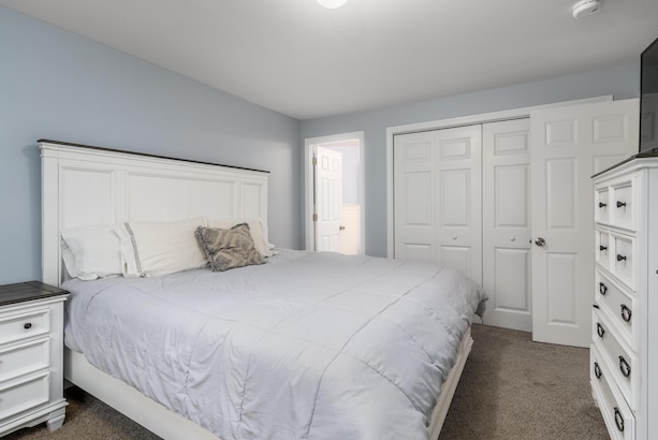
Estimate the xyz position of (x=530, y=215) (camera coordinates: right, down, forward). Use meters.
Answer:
(1.93, -0.05, 3.12)

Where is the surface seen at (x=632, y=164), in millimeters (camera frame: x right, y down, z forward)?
(1106, -201, 1189)

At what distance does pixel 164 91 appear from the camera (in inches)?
110

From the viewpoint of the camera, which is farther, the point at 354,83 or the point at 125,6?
the point at 354,83

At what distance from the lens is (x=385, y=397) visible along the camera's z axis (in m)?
0.94

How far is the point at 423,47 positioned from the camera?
2.45 meters

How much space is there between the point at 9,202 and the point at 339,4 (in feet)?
7.30

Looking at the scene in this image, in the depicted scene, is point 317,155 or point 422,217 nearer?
point 422,217

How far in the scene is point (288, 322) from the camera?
48.6 inches

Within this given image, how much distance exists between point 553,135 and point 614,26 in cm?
85

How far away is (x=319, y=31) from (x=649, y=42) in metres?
2.38

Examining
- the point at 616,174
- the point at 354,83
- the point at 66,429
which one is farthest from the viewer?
the point at 354,83

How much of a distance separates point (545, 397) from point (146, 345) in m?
2.26

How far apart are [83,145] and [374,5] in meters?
2.08

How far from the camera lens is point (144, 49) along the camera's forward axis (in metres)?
2.47

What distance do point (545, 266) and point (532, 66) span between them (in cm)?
172

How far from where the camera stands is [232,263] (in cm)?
244

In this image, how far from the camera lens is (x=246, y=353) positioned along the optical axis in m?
1.10

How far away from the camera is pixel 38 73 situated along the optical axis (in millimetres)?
2084

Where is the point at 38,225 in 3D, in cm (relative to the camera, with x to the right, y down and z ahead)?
(-184, 4, 207)

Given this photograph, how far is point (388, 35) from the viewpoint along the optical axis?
228 centimetres

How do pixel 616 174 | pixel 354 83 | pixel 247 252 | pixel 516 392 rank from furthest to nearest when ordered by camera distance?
pixel 354 83
pixel 247 252
pixel 516 392
pixel 616 174

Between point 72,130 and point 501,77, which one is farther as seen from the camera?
point 501,77
